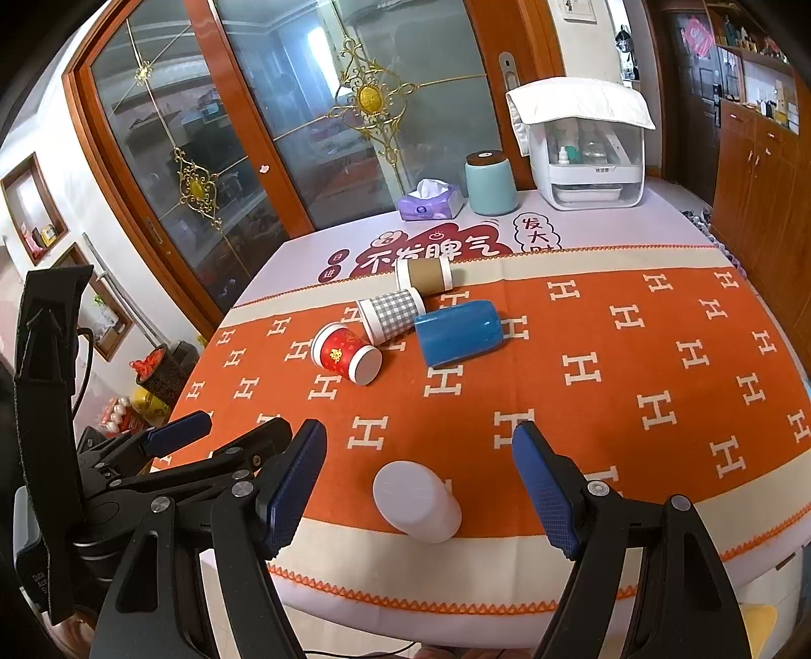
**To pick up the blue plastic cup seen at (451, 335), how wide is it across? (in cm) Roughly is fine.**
7

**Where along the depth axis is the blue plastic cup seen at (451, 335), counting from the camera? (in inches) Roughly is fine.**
15

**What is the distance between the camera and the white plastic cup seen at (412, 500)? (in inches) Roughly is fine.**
9

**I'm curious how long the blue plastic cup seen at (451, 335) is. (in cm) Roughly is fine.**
10

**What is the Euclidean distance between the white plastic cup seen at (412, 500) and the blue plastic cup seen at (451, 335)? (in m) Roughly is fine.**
0.21

